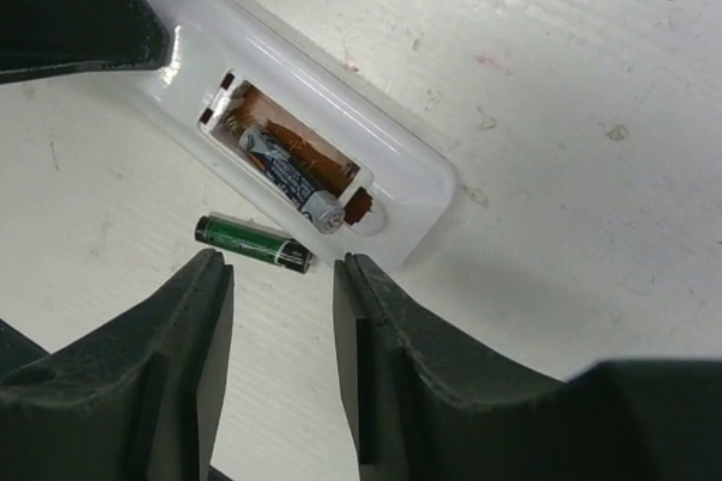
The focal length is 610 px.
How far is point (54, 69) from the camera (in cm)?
16.5
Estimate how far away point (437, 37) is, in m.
0.188
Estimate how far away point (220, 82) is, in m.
0.197
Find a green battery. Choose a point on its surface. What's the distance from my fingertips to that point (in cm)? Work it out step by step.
Where the fingertips would meet: pixel (281, 261), depth ≈ 14.9 cm
Green battery: pixel (225, 235), depth ≈ 21.9 cm
Ahead = object depth - fingertip depth = 21.9 - 14.9 = 7.0 cm
Right of the fingertips ≈ -2.1 cm
Down from the fingertips ≈ -0.1 cm
Total distance = sqrt(ahead^2 + right^2 + down^2) = sqrt(7.0^2 + (-2.1)^2 + (-0.1)^2) = 7.3 cm
